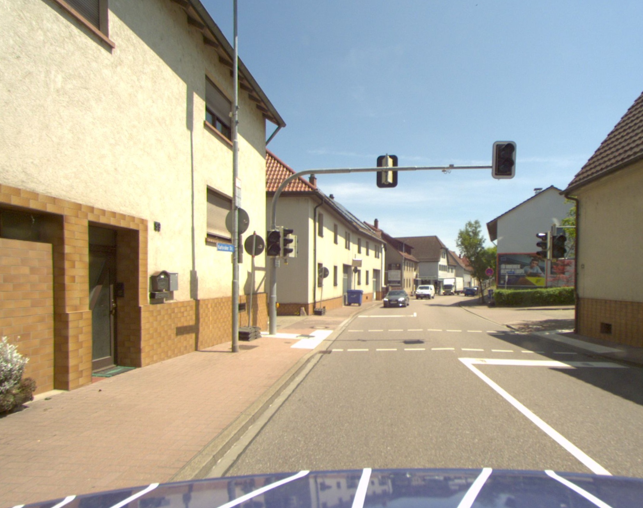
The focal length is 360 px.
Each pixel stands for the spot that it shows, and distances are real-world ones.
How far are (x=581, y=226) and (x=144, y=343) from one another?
12.0 m

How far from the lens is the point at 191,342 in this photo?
310 inches

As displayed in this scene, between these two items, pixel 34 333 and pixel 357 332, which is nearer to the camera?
pixel 34 333

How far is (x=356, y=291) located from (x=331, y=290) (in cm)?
618

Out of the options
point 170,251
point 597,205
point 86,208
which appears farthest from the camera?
point 597,205

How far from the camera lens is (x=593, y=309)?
9.48 m

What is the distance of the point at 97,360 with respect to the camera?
6.36 metres

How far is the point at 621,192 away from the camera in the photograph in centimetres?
857

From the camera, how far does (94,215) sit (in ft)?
19.0

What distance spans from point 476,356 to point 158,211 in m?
7.19

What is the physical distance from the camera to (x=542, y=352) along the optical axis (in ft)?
26.2

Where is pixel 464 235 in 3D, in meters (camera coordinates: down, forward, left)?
(-1.59, 28.93, -12.27)

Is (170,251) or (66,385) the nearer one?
(66,385)

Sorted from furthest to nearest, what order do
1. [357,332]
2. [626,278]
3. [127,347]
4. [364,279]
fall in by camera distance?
[364,279] > [357,332] > [626,278] > [127,347]

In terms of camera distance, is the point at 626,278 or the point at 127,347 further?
the point at 626,278

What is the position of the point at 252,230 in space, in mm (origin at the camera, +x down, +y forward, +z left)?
(-664, 11365, 1993)

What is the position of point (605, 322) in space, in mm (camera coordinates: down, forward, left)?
(1907, 8896, -8070)

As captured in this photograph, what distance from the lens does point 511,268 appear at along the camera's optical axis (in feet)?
89.8

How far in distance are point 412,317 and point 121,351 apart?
45.6 feet

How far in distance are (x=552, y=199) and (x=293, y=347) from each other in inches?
1034

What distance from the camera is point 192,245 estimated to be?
8129mm

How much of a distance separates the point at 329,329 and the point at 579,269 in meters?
8.98

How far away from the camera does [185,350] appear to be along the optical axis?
7627 mm
